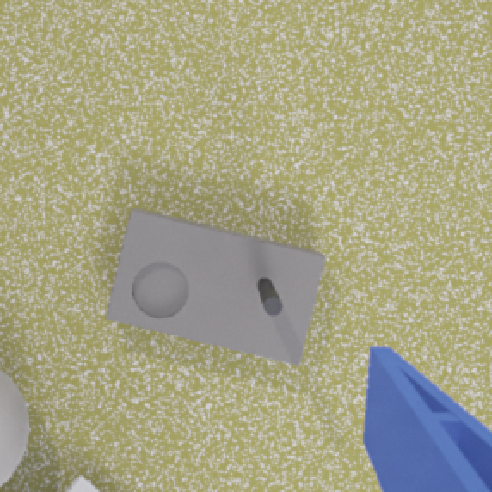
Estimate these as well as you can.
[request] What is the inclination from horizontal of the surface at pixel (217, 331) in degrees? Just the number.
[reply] 0
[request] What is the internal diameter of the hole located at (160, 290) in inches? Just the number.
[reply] 0.9
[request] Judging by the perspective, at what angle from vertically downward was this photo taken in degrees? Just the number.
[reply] 4
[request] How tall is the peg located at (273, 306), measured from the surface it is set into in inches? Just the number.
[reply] 2.3
